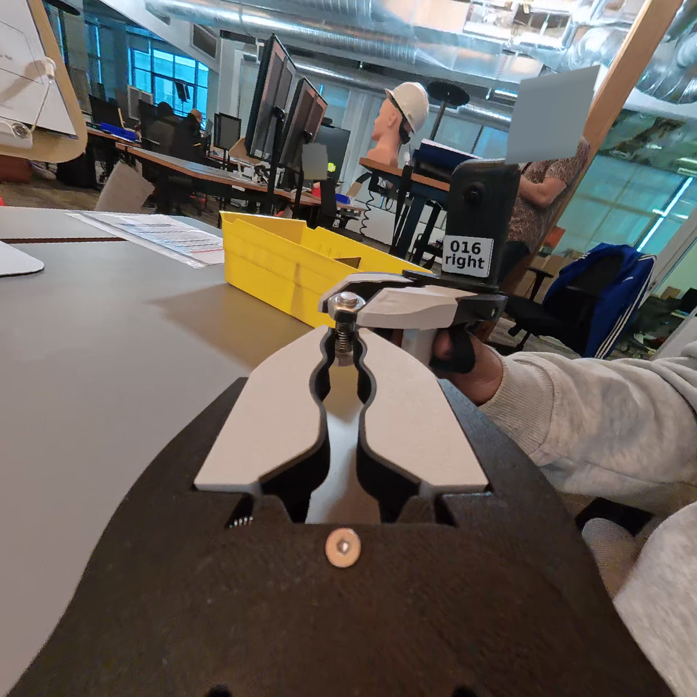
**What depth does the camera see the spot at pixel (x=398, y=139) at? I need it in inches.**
approx. 61.2 inches

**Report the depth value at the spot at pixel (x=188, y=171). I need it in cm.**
approx. 190.0 centimeters

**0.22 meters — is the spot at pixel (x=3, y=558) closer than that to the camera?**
yes

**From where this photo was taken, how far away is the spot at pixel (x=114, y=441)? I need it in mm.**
approx. 189 millimeters

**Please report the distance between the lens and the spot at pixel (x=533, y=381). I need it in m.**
approx. 0.242 meters

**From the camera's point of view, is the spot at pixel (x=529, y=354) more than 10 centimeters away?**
yes

